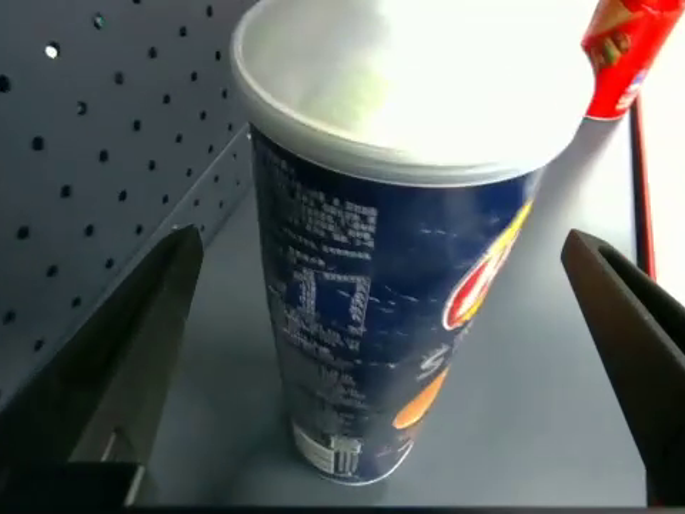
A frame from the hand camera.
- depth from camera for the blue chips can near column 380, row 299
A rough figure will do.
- around 11 centimeters
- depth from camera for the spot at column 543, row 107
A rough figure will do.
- around 8 centimeters
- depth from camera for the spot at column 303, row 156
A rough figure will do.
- around 8 centimeters
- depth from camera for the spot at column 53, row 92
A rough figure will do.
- around 20 centimeters
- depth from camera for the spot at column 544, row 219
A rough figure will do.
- around 36 centimeters
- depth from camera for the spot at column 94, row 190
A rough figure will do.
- around 23 centimeters
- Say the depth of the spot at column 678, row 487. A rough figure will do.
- around 8 centimeters
